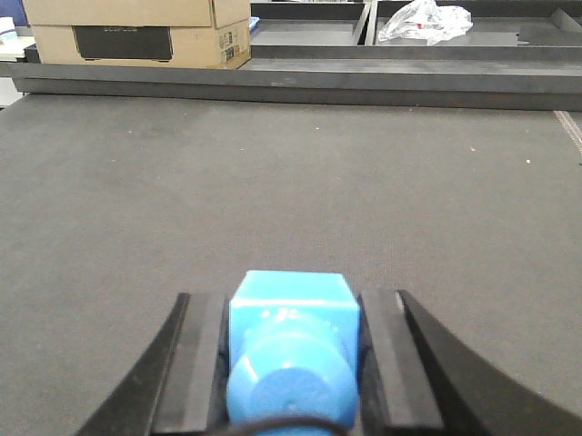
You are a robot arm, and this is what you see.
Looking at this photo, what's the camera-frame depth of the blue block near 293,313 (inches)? 4.1
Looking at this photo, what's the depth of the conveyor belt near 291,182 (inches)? 31.2
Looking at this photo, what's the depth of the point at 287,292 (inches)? 4.4
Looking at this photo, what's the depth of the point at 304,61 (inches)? 47.6
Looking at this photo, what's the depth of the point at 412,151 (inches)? 33.8
